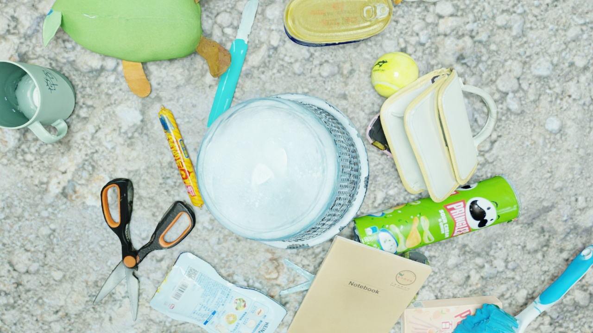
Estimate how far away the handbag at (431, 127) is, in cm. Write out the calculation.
Edge pixels: (394, 161), (493, 99)
True size parallel to the image plane ~ 16.3 cm
Size in the image = sqrt((493 - 394)**2 + (161 - 99)**2) = 117 px
Focal length ~ 430 px
Distance = focal length * true size / size in the image = 430 * 16.3 / 117 = 59.9 cm
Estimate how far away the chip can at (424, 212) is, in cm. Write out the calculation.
Edge pixels: (357, 241), (517, 193)
True size parallel to the image plane ~ 24.7 cm
Size in the image = sqrt((517 - 357)**2 + (241 - 193)**2) = 167 px
Distance = focal length * true size / size in the image = 430 * 24.7 / 167 = 63.6 cm
